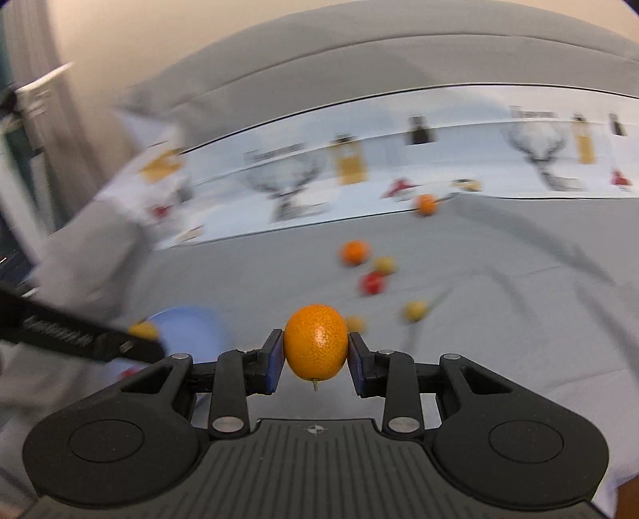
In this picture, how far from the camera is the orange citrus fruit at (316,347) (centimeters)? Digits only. 12.5
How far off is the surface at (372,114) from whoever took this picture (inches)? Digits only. 22.5
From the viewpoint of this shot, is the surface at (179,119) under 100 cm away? Yes
